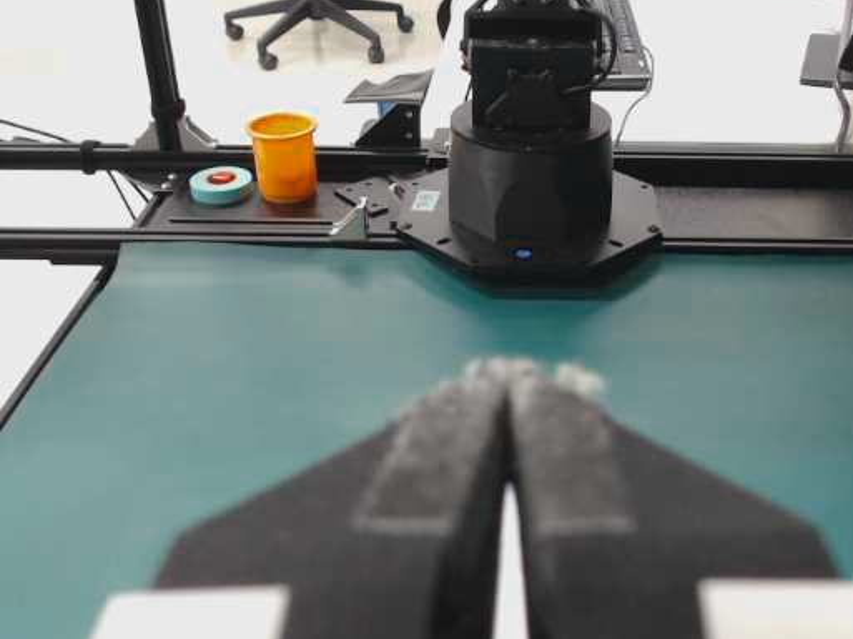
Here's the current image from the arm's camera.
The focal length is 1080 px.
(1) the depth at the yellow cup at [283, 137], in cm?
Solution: 87.6
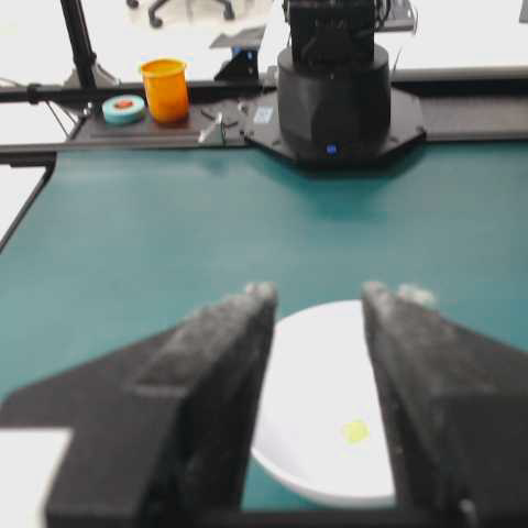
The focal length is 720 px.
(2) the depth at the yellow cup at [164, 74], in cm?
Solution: 84.9
